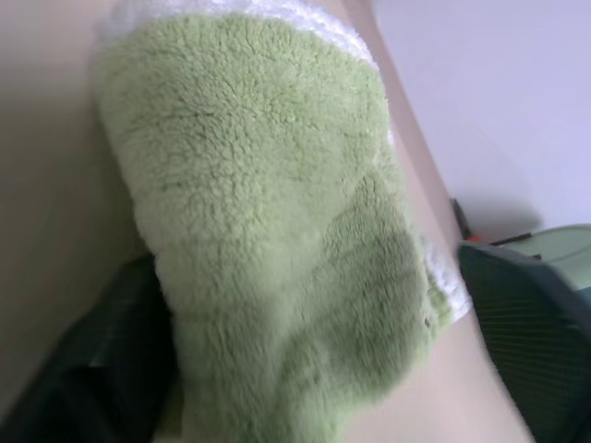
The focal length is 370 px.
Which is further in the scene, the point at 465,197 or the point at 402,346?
the point at 465,197

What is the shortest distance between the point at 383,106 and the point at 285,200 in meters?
0.055

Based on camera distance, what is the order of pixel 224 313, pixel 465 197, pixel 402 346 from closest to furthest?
pixel 224 313, pixel 402 346, pixel 465 197

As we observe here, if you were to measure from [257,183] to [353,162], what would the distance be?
36 mm

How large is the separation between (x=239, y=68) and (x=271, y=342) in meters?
0.053

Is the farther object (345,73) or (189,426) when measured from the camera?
(345,73)

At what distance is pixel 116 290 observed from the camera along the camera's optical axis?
0.216 ft

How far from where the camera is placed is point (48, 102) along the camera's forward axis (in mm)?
86

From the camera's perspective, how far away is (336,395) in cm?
7.7

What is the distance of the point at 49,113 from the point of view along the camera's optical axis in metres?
0.086

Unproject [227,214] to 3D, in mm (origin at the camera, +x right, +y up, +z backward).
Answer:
(-11, 1, -62)

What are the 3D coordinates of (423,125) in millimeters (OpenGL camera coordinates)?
(214, 162, -607)

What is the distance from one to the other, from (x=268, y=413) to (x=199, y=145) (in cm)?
4.9

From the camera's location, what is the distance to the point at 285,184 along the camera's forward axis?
75 mm

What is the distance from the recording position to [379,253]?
0.096 meters

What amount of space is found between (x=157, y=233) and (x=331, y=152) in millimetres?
46

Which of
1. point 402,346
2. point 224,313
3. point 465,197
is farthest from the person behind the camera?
point 465,197

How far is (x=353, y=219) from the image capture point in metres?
0.094

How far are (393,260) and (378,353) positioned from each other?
24mm

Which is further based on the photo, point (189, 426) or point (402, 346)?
point (402, 346)

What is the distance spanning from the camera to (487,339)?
0.292ft

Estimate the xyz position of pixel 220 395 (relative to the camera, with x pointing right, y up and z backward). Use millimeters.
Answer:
(-13, -30, -62)

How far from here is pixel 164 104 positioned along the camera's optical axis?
66 millimetres
